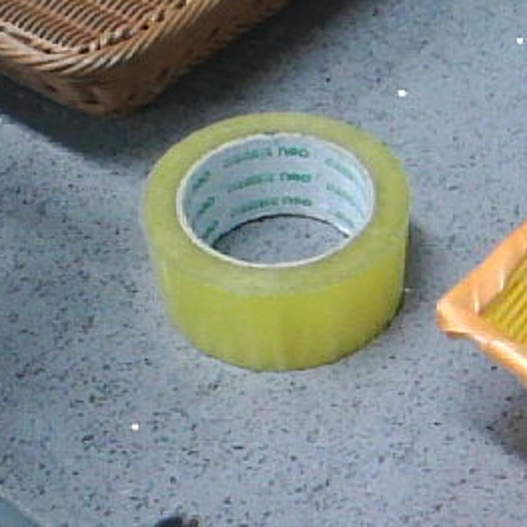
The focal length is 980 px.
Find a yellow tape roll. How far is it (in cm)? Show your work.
Location: (287, 315)
Edge pixels: (151, 242), (405, 242)
Apparent span = 405 − 151 = 254 px
True span ≈ 10.1 cm
Distance = focal length × true span ÷ apparent span = 980 × 10.1 ÷ 254 = 39.0 cm
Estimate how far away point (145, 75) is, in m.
0.480
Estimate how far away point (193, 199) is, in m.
0.421
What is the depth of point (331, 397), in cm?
40.1
